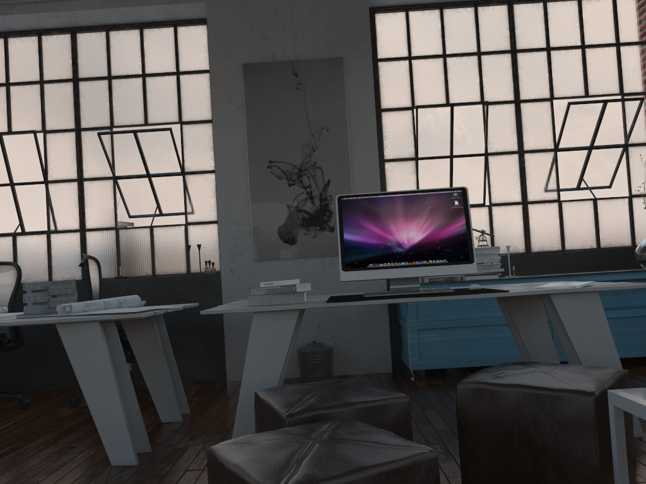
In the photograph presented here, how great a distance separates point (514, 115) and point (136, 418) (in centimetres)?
397

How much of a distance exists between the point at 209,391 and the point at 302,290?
1909 millimetres

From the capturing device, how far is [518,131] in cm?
491

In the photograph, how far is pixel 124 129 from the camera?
26.0 m

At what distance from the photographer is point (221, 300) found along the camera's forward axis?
476 cm

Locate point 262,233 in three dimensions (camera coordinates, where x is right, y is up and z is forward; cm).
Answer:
(-49, 20, 459)

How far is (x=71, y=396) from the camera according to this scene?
4360 mm

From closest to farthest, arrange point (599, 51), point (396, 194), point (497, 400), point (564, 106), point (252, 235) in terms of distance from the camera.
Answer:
point (497, 400) → point (396, 194) → point (252, 235) → point (599, 51) → point (564, 106)

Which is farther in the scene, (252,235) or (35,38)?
(35,38)

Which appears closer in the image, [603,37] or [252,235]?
[252,235]

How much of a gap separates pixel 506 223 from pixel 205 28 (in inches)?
125

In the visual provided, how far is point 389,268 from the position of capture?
2.94 metres

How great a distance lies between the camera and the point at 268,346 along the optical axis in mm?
2594

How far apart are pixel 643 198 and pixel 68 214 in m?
5.07

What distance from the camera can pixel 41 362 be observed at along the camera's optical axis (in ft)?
15.6

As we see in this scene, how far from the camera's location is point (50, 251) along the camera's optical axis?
4946 millimetres

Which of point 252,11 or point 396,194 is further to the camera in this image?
point 252,11

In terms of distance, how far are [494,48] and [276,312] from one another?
11.8 ft

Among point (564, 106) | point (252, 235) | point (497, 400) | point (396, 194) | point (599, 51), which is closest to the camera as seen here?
point (497, 400)

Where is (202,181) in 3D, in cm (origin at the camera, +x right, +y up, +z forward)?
(-106, 67, 496)

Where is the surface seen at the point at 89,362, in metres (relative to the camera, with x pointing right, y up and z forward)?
(-1.09, -0.49, 2.61)

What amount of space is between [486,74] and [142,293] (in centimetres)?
356

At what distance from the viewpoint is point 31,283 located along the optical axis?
313 cm
